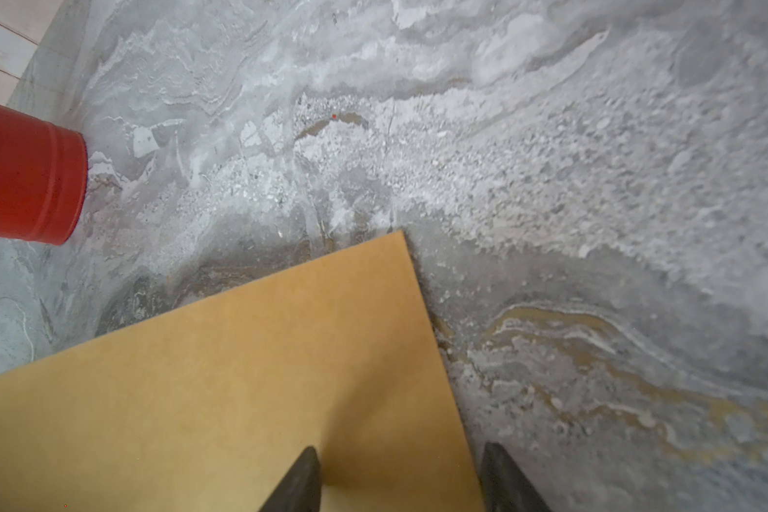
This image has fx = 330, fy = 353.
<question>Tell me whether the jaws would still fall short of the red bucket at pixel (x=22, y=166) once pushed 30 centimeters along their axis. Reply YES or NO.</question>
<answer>NO</answer>
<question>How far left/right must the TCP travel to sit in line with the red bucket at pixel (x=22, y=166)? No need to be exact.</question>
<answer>left 27 centimeters</answer>
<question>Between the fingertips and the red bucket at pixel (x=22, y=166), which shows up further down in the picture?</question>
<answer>the fingertips</answer>
